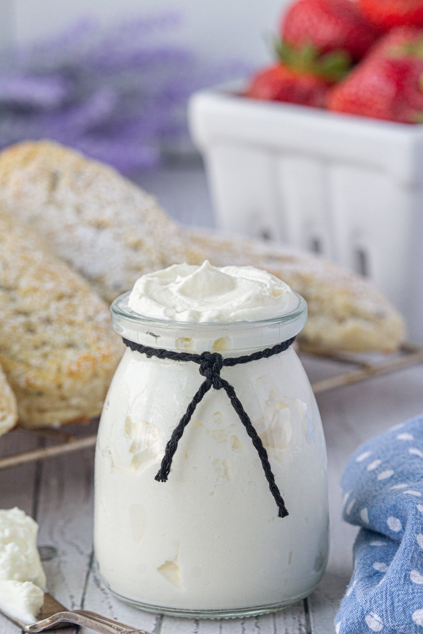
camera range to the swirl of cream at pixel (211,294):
11 in
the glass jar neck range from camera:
11 in
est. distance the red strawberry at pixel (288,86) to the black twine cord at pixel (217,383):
11 in
